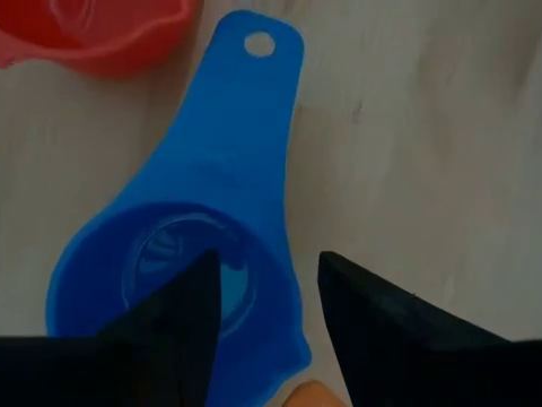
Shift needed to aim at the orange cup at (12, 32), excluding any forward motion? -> 7.8 cm left; 6.7 cm up
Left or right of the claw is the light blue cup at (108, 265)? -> left
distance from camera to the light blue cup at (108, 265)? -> 12.1 cm
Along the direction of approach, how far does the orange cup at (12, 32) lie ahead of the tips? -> 2.2 cm
